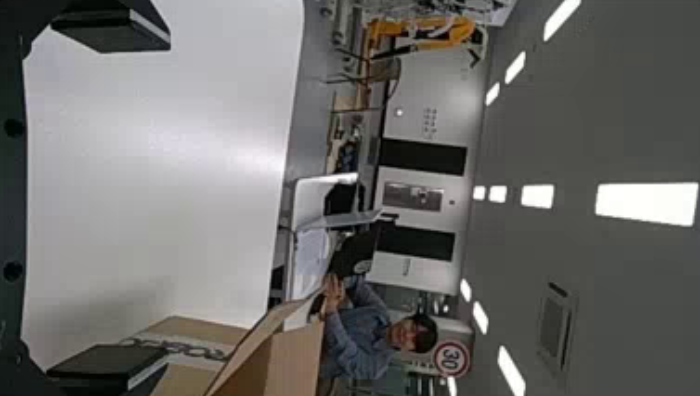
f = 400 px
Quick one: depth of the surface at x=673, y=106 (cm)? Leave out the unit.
265.1

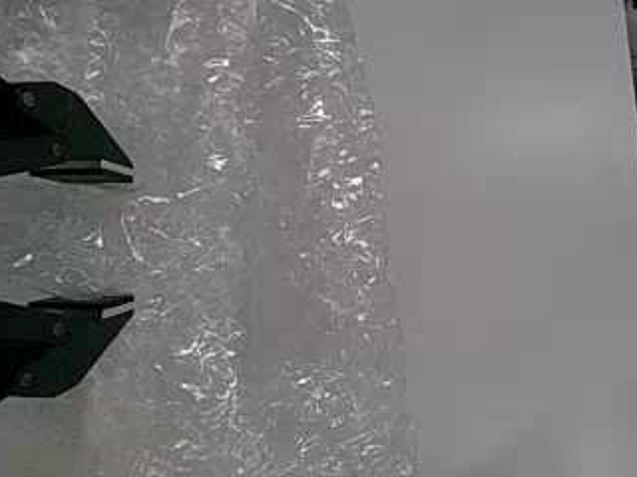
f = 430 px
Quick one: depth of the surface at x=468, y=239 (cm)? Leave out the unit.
26.5

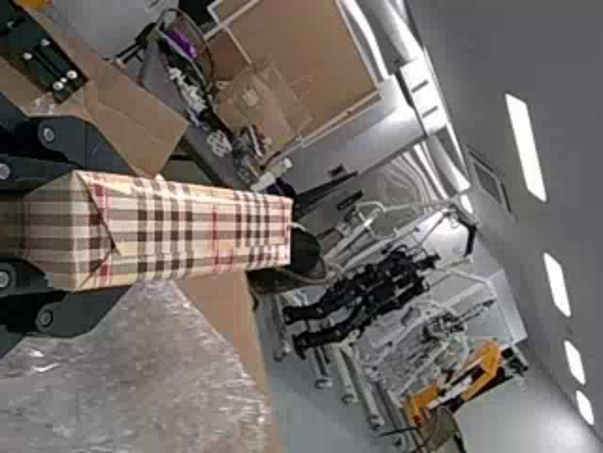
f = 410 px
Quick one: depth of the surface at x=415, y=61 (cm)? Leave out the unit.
417.1

